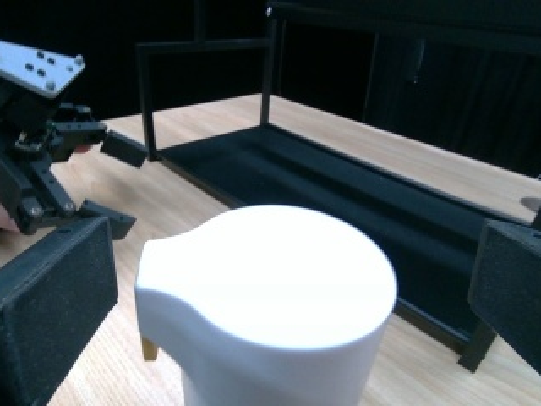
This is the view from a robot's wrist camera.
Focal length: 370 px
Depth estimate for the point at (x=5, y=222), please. 21.1 centimetres
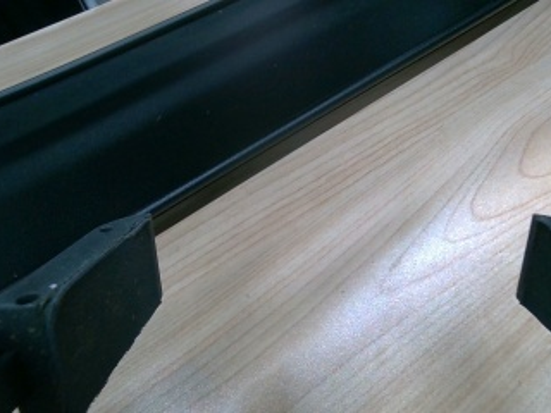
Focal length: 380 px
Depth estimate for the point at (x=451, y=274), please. 17.9 centimetres
